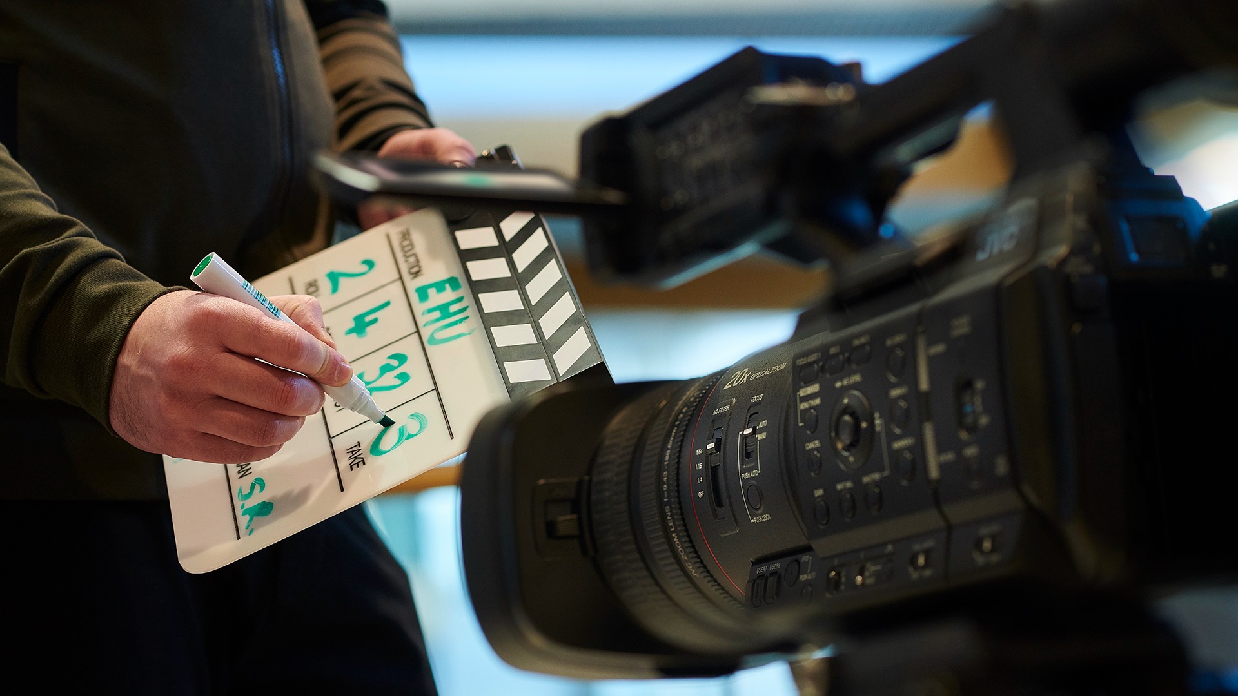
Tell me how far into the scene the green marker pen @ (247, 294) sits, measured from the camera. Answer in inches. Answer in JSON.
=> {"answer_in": 30.2}
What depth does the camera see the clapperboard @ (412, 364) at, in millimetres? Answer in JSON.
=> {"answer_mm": 861}
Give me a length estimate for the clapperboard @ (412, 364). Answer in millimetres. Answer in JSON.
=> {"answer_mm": 272}
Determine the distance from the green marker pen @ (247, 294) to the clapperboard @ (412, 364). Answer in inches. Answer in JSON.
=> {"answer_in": 4.8}
